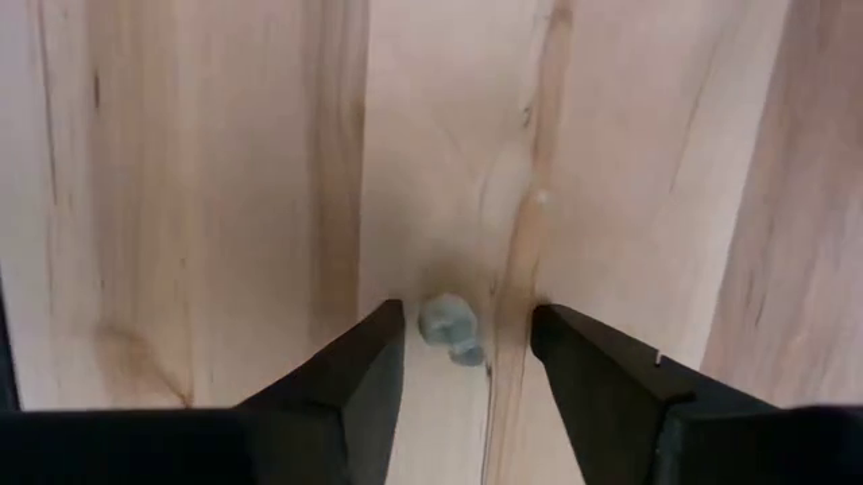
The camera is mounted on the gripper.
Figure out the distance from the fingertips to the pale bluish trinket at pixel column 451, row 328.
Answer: 0.013 meters.
